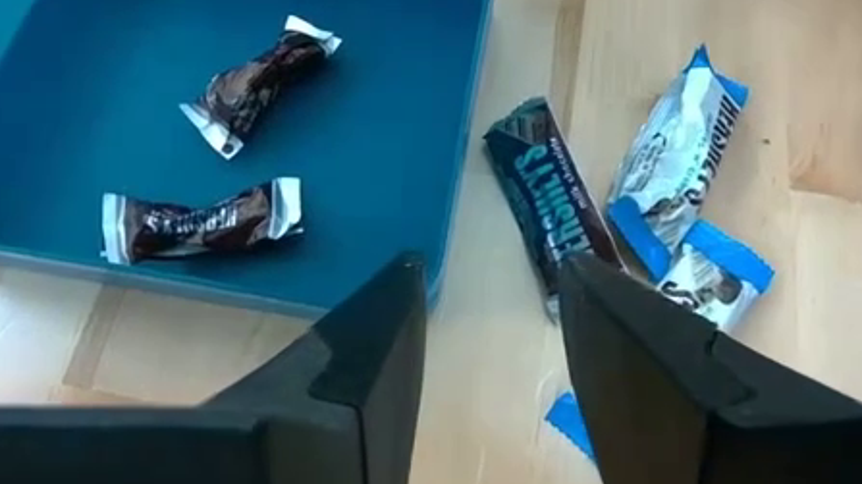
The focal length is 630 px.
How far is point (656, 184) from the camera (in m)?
0.24
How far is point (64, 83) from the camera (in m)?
0.29
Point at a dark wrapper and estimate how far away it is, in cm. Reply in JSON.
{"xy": [151, 230], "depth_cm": 23.0}
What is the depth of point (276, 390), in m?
0.06
